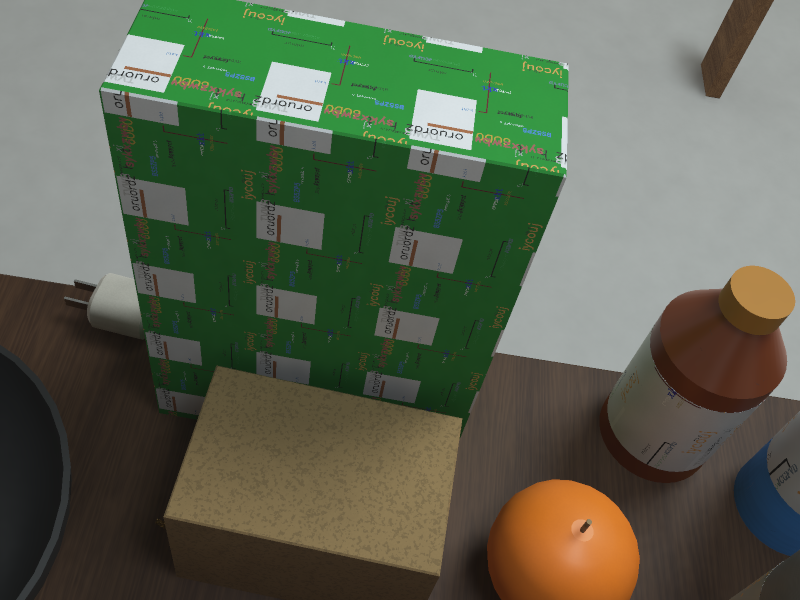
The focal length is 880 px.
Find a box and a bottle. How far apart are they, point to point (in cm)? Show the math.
Box: at (327, 199), depth ≈ 32.2 cm
Bottle: at (698, 375), depth ≈ 41.4 cm
Gap in the image plane ≈ 18.2 cm
Depth gap = 41.4 - 32.2 = 9.2 cm
Distance = sqrt(gap in the image plane^2 + depth gap^2) = sqrt(18.2^2 + 9.2^2) = 20.4 cm
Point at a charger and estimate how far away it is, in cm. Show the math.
Pixel: (112, 305)
Edges: (101, 328), (115, 274)
Size in the image = sqrt((115 - 101)^2 + (328 - 274)^2) = 56 px
True size ≈ 3.1 cm
Distance from the camera = focal length * true size / size in the image = 880 * 3.1 / 56 = 48.7 cm
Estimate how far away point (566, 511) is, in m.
0.402
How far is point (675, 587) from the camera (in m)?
0.456
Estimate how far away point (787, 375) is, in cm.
144.7
